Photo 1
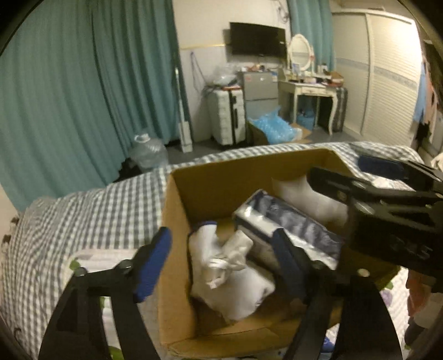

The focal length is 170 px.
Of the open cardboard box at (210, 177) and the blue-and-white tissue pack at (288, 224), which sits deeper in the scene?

the open cardboard box

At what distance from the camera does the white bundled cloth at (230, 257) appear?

0.15 m

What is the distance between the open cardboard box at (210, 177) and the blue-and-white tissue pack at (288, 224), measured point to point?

0.11 m

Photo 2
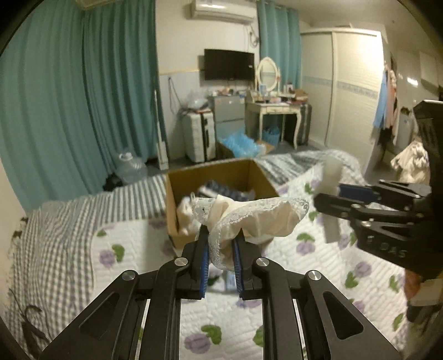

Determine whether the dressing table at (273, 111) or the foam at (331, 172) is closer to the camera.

the foam

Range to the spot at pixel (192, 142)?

1.87 m

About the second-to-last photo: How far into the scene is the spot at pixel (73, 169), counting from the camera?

0.84 m

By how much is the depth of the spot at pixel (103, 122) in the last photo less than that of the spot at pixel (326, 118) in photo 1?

0.31 m

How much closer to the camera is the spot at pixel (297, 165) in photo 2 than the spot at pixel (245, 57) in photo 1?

0.92 m

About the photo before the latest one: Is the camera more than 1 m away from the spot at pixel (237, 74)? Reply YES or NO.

YES

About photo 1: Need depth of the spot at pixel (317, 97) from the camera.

1.89 m

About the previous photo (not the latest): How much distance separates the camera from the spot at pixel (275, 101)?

1.60 m

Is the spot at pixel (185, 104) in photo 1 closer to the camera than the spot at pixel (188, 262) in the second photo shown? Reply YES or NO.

NO

